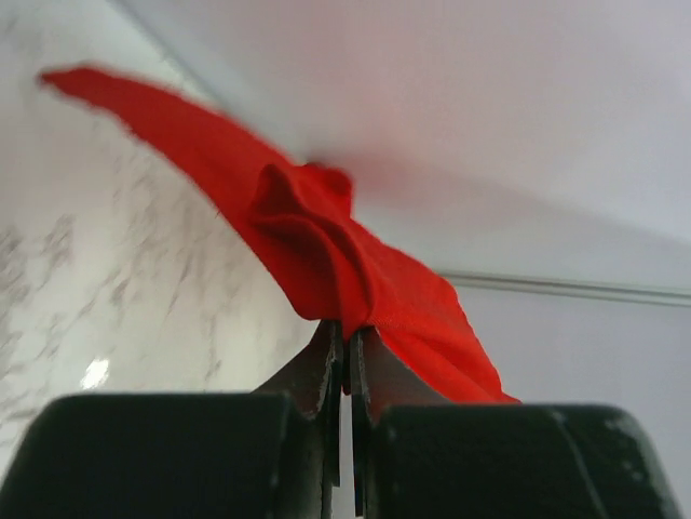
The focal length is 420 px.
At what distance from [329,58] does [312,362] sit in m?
0.424

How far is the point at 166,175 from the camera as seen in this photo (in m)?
0.505

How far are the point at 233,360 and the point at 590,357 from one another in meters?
0.673

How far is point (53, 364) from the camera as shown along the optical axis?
1.334 ft

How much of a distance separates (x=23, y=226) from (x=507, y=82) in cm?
47.8

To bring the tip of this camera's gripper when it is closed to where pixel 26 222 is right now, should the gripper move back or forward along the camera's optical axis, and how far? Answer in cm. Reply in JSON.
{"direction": "forward", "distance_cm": 22.9}

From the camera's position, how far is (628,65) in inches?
14.61

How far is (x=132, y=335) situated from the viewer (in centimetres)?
47.8

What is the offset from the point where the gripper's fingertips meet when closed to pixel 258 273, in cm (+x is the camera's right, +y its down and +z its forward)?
(-14.4, 0.0, 51.4)

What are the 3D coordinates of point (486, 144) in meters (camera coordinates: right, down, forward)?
(0.166, -0.144, 0.520)

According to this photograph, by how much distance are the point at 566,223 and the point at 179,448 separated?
0.716m

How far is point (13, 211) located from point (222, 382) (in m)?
0.345

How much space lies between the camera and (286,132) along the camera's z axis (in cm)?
59.4

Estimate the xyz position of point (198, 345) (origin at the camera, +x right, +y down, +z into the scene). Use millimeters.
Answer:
(-205, 113, 565)

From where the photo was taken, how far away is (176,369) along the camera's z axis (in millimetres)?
536

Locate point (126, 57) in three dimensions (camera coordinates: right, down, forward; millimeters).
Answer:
(-242, -219, 450)

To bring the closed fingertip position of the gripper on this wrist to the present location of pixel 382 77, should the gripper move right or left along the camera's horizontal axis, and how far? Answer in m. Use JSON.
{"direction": "right", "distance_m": 0.035}

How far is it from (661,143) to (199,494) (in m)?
0.562

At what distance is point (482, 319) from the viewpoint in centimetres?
93.7

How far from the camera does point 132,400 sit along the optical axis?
34 mm

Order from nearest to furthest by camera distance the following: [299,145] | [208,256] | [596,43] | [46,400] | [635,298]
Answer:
[596,43] → [46,400] → [208,256] → [299,145] → [635,298]

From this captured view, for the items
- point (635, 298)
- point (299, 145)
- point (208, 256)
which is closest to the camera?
point (208, 256)

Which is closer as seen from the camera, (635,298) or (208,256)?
(208,256)

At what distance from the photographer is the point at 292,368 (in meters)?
0.090

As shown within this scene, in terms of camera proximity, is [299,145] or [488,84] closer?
[488,84]

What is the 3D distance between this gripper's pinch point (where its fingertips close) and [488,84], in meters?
0.372

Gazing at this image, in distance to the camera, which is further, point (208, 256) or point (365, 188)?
point (365, 188)
